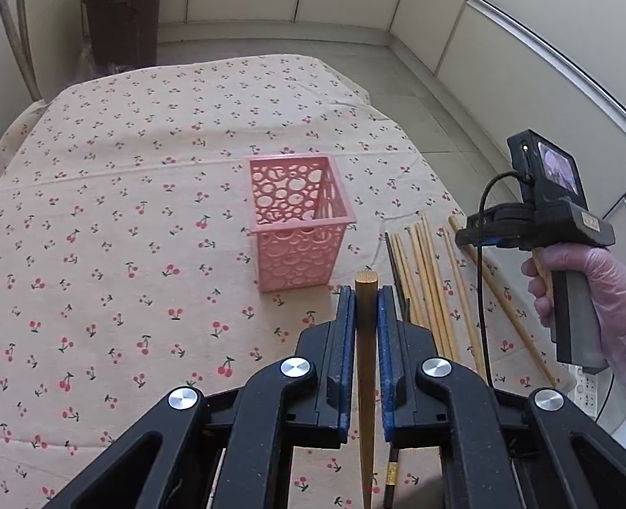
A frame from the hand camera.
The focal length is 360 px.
What is the Euclidean distance between the surface at (317, 38) and the surface at (109, 96)? A rough figure will do.
=> Around 102 cm.
What is the Euclidean distance between the surface at (387, 318) and the surface at (165, 152)? A rough figure will do.
=> Around 40 cm.
What is the Euclidean distance between the surface at (280, 414) and the surface at (348, 471)? A rough figure will do.
=> Around 23 cm.
Tell me how far into the scene the surface at (165, 152) sits, measured from the camera. A rough figure will do.
=> Around 41 cm.
Is the surface at (130, 155) further back in the scene than the surface at (348, 471)?
=> Yes.
